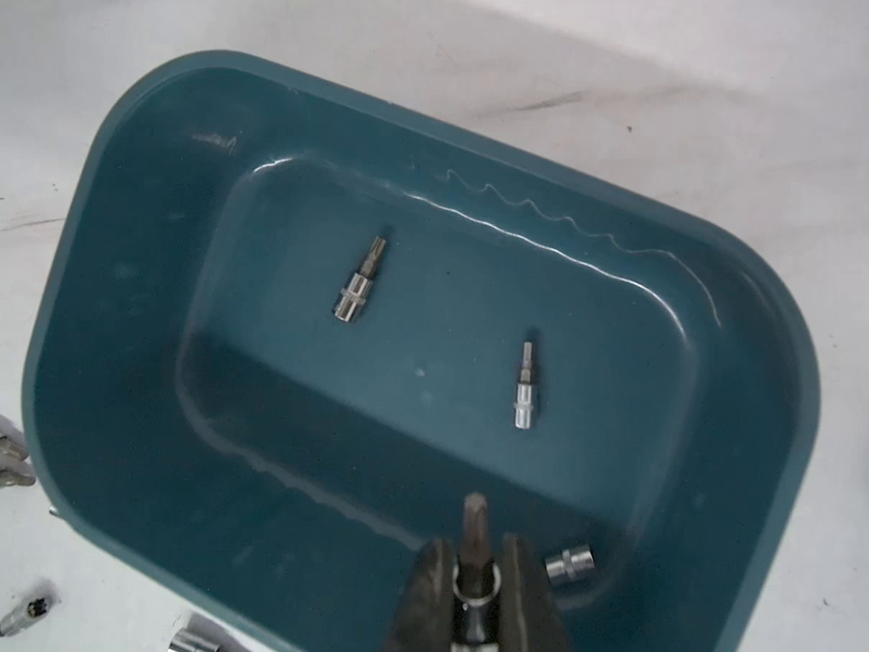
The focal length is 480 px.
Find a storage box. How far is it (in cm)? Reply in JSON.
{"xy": [105, 306], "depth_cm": 18.9}
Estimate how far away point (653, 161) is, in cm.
20.2
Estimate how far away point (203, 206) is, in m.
0.216
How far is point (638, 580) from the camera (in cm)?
19.5
